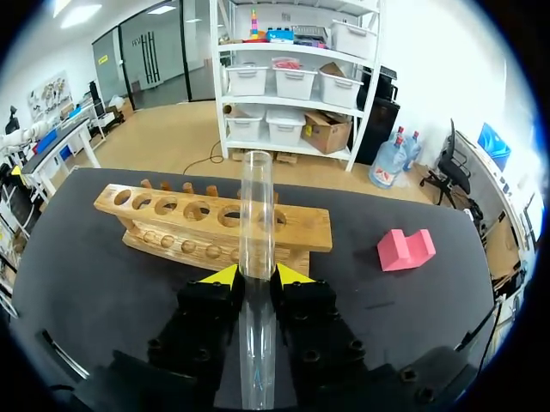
(1) Give the depth of the pink block at [406, 250] relative to the camera.
Solution: The depth is 16.2 cm.
(2) Distance from the wooden rack at [173, 224] to the test tube at [257, 215]?
Solution: ~7.1 cm
(3) Depth of the test tube at [257, 215] from the viewer?
Solution: I'd say 10.8 cm.
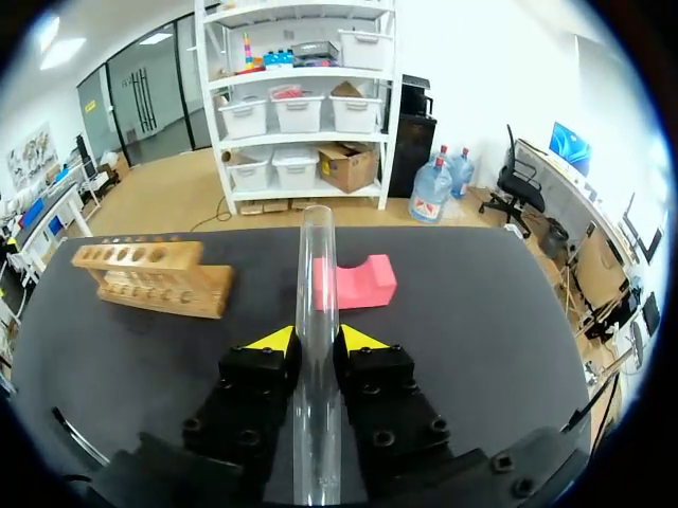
(4) Give the depth of the point at [369, 364] relative to the camera.
Solution: The depth is 7.0 cm.
(5) Distance from the point at [361, 200] to the point at [242, 237]?
Solution: ~151.6 cm
(6) Depth of the point at [242, 237] from the viewer?
Solution: I'd say 31.3 cm.
